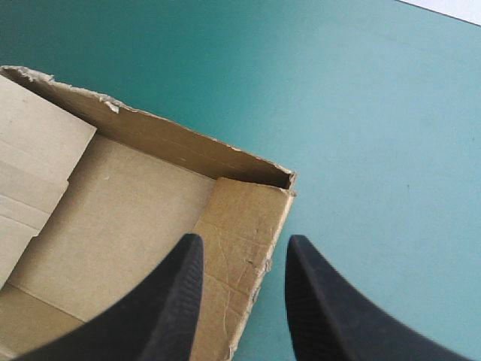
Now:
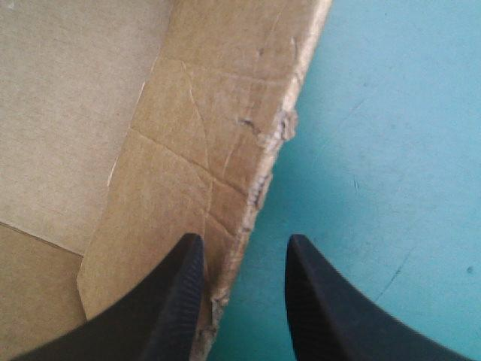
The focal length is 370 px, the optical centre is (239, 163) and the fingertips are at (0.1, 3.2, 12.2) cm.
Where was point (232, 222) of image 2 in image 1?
[240, 309]
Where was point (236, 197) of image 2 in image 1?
[243, 297]
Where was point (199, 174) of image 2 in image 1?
[223, 286]
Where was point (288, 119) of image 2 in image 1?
[268, 263]
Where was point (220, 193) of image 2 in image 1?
[234, 296]
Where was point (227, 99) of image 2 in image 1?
[239, 249]
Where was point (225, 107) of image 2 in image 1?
[238, 253]
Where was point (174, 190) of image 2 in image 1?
[205, 292]
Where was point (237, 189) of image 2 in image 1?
[243, 293]
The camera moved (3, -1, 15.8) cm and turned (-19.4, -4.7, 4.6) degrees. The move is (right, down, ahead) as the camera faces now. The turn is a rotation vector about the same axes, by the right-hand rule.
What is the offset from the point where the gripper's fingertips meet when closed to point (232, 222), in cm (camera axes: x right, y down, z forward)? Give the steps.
In image 1: (240, 309)
Lens distortion: small
With the camera's turn undone = (240, 309) rotated by (19.4, 4.7, -4.6) degrees = (276, 175)
Shift in y = 175 - 222 = -47 px
Pixels from centre = 175 - 163 = 12 px
Depth = (focal length * move down - pixels from centre * move ahead) / shift = (370 * (-1) - 12 * 15.8) / (-47) = (-370 - 189.6) / (-47) = -559.6 / (-47) = 11.9 cm
Right of the camera = (x - centre x) * depth / focal length = (232 - 239) * 11.9 / 370 = -0.2 cm
Down from the camera = (y - centre y) * depth / focal length = (222 - 163) * 11.9 / 370 = 1.9 cm
From the fingertips = (right, down, depth) - fingertips = (-0.2, 1.9, 11.9) - (0.1, 3.2, 12.2) = (-0.3, -1.3, -0.3) cm
If I closed now, would that point be between the fingertips? maybe
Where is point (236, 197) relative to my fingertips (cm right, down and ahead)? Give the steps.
In image 1: (243, 297)
Lens distortion: small
With the camera's turn undone = (243, 297) rotated by (19.4, 4.7, -4.6) degrees = (278, 165)
Shift in x = 278 - 236 = 42 px
Pixels from centre = 278 - 239 = 39 px
Depth = (focal length * move right - pixels from centre * move ahead) / shift = (370 * 3 - 39 * 15.8) / 42 = (1110 - 616.2) / 42 = 493.8 / 42 = 11.8 cm
Right of the camera = (x - centre x) * depth / focal length = (236 - 239) * 11.8 / 370 = -0.1 cm
Down from the camera = (y - centre y) * depth / focal length = (197 - 163) * 11.8 / 370 = 1.1 cm
From the fingertips = (right, down, depth) - fingertips = (-0.1, 1.1, 11.8) - (0.1, 3.2, 12.2) = (-0.2, -2.1, -0.4) cm
If I closed now, would that point be between the fingertips? no
